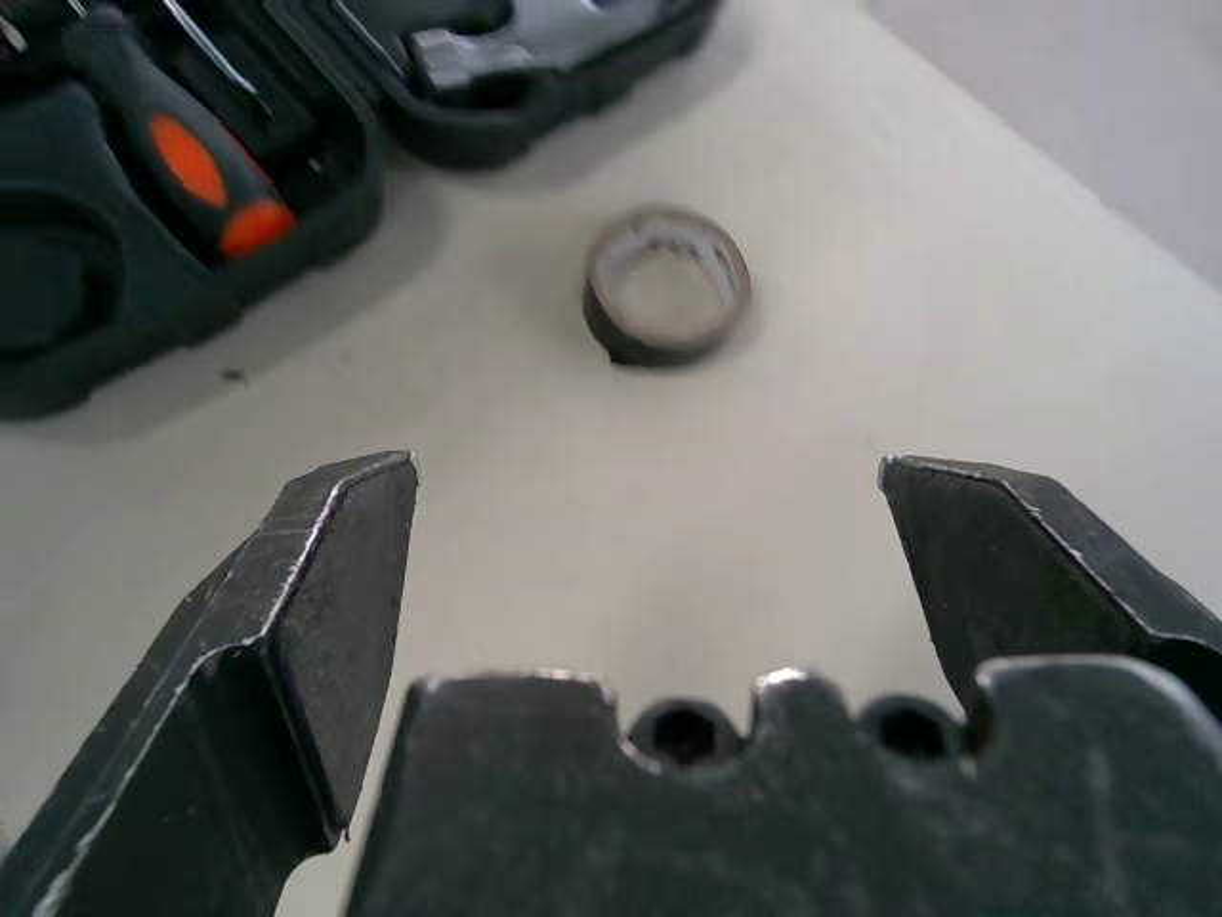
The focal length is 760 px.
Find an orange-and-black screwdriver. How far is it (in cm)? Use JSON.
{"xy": [231, 205], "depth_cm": 20.3}
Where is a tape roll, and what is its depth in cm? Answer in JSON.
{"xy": [669, 277], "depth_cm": 20.8}
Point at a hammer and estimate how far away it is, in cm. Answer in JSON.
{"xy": [548, 33], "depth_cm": 22.8}
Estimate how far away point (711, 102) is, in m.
0.23
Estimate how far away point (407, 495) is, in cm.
9.8
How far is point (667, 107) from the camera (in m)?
0.23
